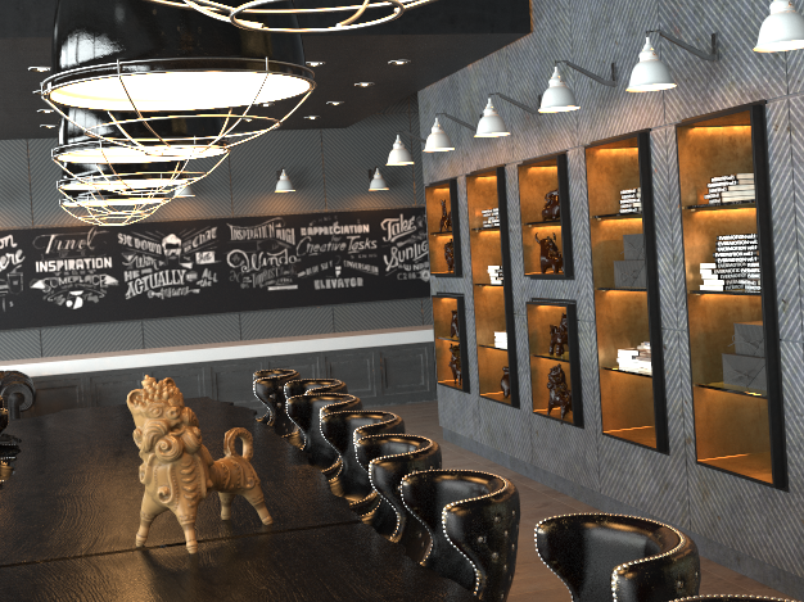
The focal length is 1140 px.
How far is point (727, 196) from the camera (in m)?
5.876
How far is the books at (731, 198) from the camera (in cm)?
586.4
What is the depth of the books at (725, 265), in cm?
589.8
